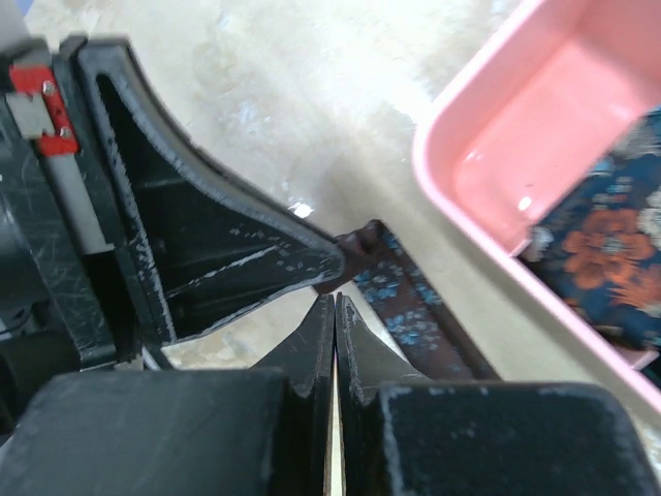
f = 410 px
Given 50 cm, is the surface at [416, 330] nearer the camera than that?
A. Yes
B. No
A
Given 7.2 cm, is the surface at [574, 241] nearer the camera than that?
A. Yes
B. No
B
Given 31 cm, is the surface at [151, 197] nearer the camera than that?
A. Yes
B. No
A
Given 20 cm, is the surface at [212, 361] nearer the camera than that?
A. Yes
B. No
B
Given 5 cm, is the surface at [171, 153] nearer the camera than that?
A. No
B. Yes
A
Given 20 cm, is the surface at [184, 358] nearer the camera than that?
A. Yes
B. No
B
